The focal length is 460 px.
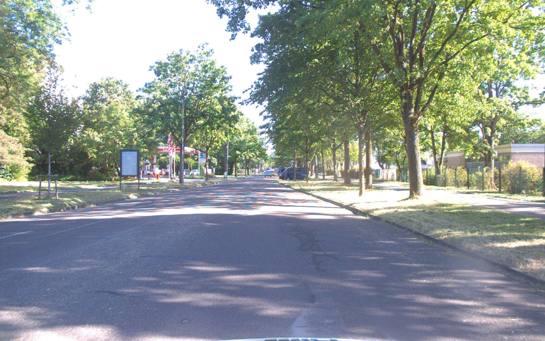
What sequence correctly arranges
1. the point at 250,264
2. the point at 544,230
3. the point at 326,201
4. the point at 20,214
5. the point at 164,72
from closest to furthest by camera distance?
1. the point at 250,264
2. the point at 544,230
3. the point at 20,214
4. the point at 326,201
5. the point at 164,72

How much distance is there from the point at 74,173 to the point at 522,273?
65.1 m

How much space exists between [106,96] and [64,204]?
1722 inches

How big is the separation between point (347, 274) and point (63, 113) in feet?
62.7

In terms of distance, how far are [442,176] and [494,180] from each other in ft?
38.1

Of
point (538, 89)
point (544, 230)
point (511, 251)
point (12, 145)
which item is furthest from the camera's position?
point (12, 145)

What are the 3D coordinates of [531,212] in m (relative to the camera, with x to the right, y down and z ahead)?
(8.60, 1.43, 15.51)

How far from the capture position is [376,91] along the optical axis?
87.6ft

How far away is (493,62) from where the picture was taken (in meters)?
20.5

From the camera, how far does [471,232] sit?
10.6 meters

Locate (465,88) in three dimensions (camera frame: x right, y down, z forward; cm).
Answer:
(955, -381, 2314)

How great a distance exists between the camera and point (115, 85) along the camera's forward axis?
6192cm

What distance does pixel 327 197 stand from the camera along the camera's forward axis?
25773mm

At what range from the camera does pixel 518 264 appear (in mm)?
7398

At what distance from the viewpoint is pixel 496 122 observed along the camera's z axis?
3319 cm

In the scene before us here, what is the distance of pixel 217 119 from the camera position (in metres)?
50.2

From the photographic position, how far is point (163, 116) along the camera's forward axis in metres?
45.4

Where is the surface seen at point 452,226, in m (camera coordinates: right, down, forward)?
(4.57, 1.46, 11.91)

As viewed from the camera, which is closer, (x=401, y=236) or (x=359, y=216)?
(x=401, y=236)

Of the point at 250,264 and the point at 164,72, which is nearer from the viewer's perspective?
the point at 250,264

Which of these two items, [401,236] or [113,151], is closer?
[401,236]

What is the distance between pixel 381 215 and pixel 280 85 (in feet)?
42.8

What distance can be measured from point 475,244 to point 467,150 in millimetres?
30139
